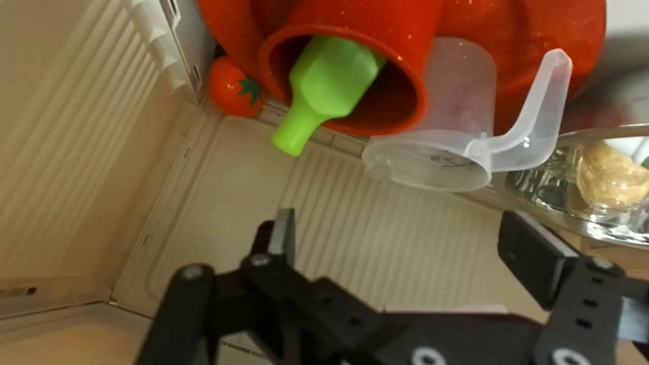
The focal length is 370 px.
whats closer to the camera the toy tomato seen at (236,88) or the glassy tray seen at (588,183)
That's the glassy tray.
